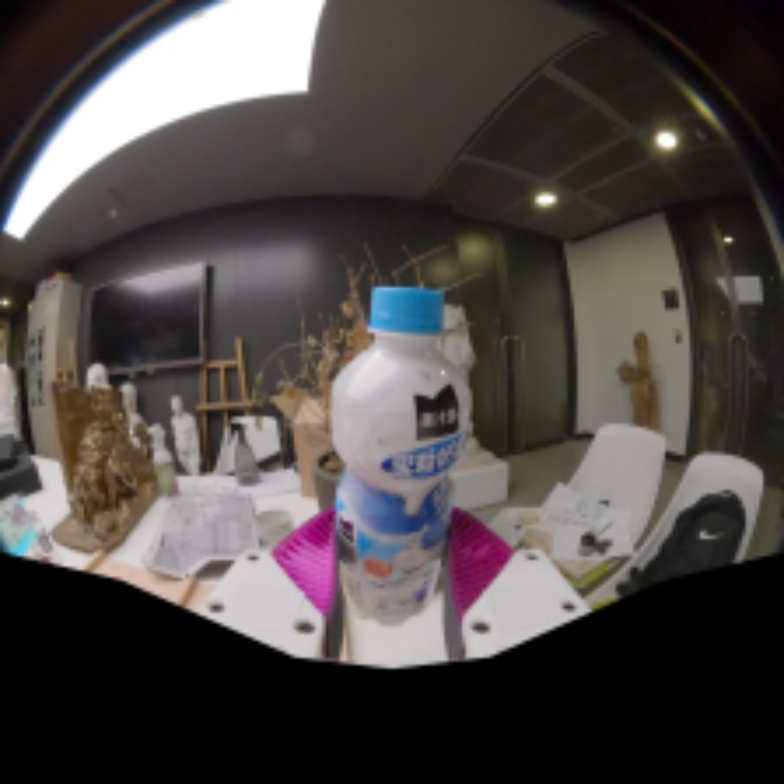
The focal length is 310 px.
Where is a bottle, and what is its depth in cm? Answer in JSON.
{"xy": [400, 411], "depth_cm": 9.3}
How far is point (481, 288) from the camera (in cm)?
305.1
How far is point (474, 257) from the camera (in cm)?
300.6
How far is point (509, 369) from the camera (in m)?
3.214
